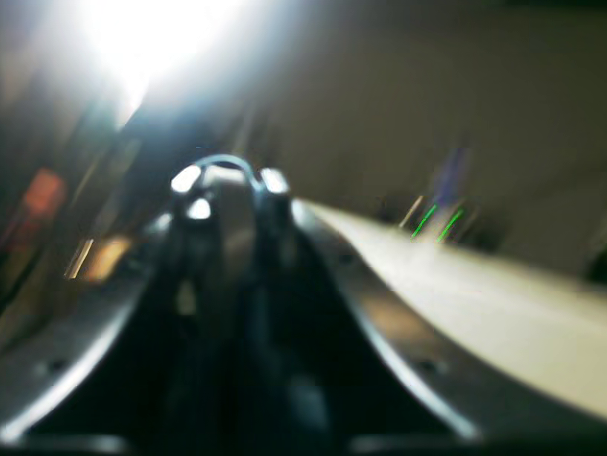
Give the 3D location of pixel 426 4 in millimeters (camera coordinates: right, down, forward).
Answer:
(565, -1054, 2009)

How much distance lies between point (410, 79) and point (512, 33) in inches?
18.28

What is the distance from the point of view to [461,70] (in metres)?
1.996

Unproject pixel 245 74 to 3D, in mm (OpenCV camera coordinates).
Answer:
(-304, -790, 2076)

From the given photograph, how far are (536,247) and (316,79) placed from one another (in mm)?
1263

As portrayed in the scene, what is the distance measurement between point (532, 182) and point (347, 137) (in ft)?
2.729

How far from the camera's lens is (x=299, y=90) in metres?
2.058

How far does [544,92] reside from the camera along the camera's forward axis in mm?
1961

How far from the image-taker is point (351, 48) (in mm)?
2040

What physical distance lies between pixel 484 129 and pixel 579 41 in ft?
1.724

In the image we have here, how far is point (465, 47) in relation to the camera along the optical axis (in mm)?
1994

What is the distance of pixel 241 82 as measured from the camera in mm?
2077

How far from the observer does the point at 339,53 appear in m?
2.044

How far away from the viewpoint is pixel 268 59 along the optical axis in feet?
6.794

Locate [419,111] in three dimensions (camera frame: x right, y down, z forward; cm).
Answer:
(53.2, -54.6, 201.1)

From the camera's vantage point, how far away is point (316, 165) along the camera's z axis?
6.724 feet

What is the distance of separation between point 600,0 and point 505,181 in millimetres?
859

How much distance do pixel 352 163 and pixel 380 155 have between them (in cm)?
13.5
